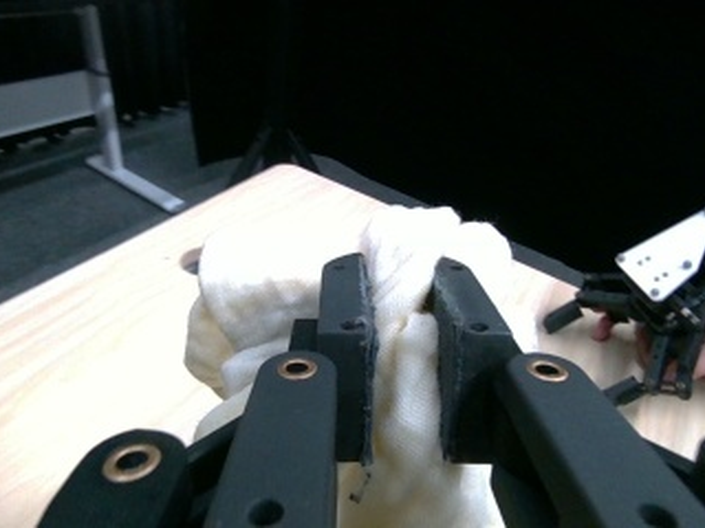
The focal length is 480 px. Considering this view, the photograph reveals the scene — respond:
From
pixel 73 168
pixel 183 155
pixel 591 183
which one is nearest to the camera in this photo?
pixel 591 183

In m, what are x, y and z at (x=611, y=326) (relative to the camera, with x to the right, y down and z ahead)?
(0.269, 0.065, 0.497)

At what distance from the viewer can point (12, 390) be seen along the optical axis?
0.358 metres

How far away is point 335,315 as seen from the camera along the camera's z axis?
84 mm

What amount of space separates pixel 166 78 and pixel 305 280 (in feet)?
8.016

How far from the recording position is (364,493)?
8.9cm

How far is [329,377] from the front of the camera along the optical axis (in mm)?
70

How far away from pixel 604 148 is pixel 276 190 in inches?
26.28

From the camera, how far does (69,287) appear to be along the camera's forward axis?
45.1 centimetres

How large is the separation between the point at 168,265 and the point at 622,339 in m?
0.486

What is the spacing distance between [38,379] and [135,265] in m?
0.151

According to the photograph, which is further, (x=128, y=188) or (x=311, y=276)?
(x=128, y=188)

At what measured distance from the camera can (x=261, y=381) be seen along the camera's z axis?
69 mm

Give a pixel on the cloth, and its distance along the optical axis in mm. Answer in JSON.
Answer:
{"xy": [402, 287], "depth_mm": 103}

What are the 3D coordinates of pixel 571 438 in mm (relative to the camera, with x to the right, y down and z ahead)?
(26, 21, 58)

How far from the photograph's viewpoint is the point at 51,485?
310 millimetres

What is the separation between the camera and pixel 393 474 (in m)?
0.087

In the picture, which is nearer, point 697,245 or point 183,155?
point 697,245
